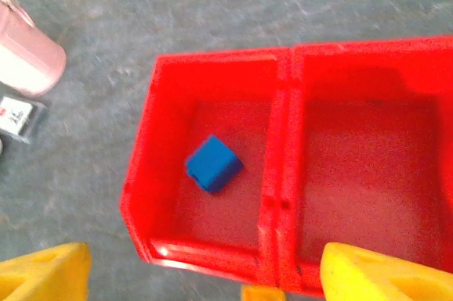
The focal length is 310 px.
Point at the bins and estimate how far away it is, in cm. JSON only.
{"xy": [139, 192], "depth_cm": 25.1}
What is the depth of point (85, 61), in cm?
43.5
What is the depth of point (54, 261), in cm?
7.6
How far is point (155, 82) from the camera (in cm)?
27.2
